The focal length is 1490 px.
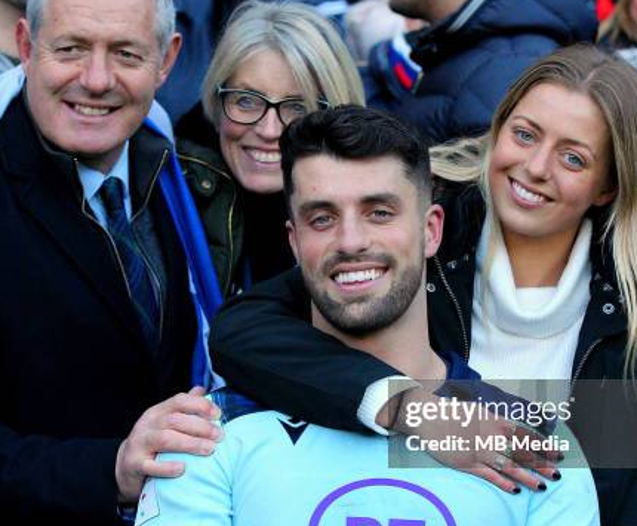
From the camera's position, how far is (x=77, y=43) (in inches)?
153

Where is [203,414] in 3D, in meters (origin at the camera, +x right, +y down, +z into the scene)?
(-0.26, 0.34, 3.38)

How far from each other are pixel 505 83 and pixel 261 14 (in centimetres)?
77

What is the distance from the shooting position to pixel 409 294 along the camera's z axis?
349 centimetres

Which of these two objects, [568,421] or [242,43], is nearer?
[568,421]

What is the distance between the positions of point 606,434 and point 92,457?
1.28 metres

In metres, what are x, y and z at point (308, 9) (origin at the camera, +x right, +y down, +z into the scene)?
(-0.03, -0.77, 4.54)

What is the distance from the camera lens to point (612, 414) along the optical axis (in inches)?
148

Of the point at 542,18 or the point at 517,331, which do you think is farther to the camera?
the point at 542,18

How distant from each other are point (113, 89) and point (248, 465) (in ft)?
3.75

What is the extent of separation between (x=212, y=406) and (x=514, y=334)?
2.89 feet

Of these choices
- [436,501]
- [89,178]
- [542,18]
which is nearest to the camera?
[436,501]

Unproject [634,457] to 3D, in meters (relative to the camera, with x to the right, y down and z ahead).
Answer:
(0.80, 0.49, 3.75)

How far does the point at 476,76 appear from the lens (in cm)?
458

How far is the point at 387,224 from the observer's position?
11.5ft

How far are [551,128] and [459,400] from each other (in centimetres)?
92

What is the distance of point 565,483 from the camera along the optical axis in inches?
132

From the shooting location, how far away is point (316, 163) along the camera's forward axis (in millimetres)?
3536

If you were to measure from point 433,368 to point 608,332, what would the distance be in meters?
0.51

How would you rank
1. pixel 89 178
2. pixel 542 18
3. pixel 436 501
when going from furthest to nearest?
pixel 542 18, pixel 89 178, pixel 436 501

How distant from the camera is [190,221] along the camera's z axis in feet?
13.6

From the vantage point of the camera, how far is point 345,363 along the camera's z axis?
3.37 m
